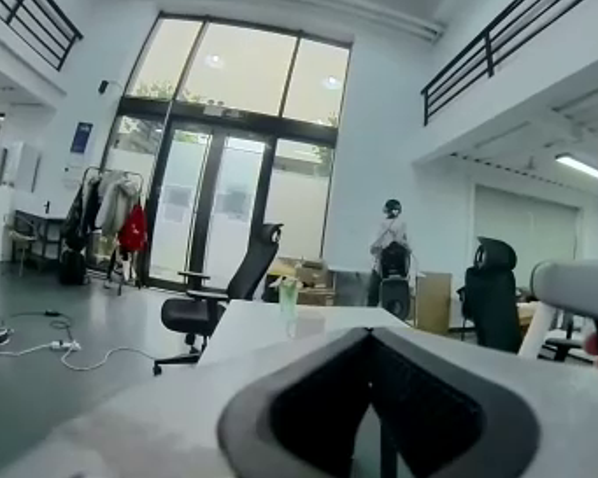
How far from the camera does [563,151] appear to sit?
2.224 m

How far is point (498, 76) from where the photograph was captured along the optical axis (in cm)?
176.6

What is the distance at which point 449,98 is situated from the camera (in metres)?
2.705

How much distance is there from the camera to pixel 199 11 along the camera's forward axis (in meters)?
3.397

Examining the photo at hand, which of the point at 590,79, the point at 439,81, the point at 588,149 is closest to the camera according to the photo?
the point at 590,79

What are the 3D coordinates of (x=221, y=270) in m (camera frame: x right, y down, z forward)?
(-1.054, 0.439, 3.716)

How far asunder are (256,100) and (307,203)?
5.641ft

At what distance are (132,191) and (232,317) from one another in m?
3.076

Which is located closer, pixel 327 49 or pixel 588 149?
pixel 588 149

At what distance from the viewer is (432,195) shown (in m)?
3.473

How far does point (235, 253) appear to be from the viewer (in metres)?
3.708

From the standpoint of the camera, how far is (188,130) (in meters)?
3.619

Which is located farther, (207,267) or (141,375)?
(207,267)

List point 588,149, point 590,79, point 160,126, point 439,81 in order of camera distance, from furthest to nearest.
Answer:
point 160,126 → point 439,81 → point 588,149 → point 590,79

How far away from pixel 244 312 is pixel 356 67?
12.589 ft

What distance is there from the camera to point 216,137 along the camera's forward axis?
3.628m

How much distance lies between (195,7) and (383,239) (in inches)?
180.92

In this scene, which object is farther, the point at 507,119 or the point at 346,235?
the point at 346,235

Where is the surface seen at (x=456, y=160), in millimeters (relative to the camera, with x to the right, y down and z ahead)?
(2394, -1171, 3444)

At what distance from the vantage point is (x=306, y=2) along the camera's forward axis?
10.352 ft

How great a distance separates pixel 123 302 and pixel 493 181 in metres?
5.395

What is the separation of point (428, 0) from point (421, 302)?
470.7 cm

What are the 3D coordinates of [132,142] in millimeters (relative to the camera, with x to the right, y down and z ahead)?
(-2512, -1309, 3588)
